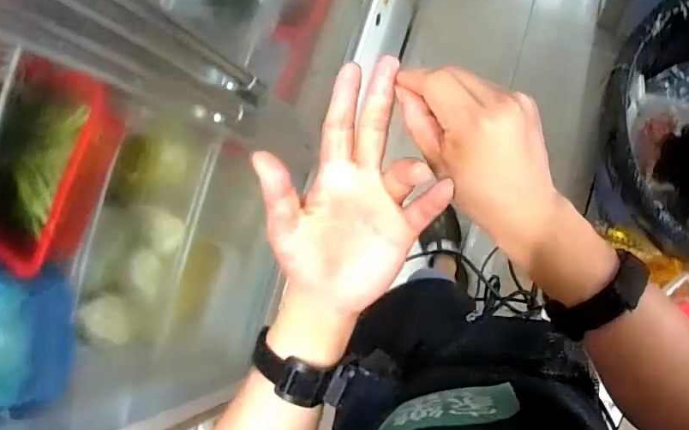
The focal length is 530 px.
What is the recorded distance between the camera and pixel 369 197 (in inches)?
13.21

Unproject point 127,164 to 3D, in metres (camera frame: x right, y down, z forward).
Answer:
(-0.352, -0.084, 0.801)

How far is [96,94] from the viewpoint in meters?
0.567

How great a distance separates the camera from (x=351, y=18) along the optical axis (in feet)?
3.748

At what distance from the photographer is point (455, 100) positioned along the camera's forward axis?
0.911 ft

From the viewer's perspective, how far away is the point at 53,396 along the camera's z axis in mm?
629

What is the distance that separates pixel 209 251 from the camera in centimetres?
98.7

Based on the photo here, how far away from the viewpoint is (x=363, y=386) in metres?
0.369

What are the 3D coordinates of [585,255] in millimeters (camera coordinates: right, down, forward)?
(148, 24, 300)

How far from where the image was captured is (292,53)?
40.29 inches

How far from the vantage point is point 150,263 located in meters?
0.902
